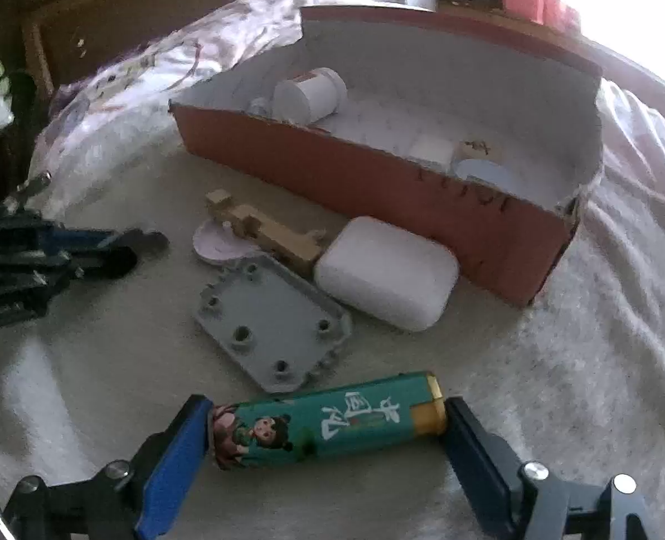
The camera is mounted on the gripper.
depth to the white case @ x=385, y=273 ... 0.134 metres.
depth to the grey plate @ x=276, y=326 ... 0.138 metres.
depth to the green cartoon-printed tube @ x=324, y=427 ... 0.099 metres.
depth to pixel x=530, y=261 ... 0.120 metres.
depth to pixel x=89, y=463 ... 0.102 metres.
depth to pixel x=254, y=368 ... 0.127 metres.
